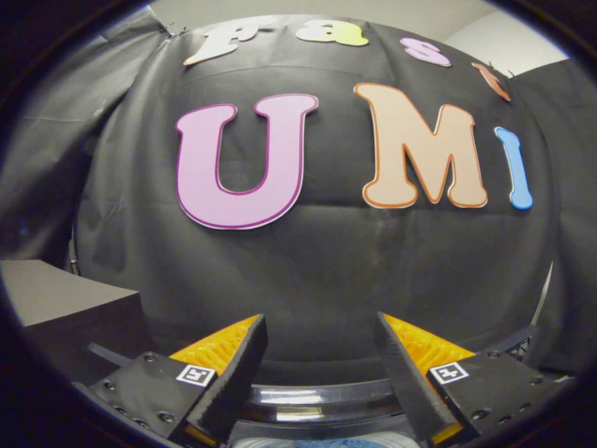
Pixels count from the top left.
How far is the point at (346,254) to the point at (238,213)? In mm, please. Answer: 181 mm.
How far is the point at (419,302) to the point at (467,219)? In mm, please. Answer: 191 mm.
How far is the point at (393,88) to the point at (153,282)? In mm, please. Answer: 625 mm.
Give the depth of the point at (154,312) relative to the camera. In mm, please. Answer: 339 mm.
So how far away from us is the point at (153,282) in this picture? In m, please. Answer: 0.343 m.
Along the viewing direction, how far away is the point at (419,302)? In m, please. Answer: 0.313 m.
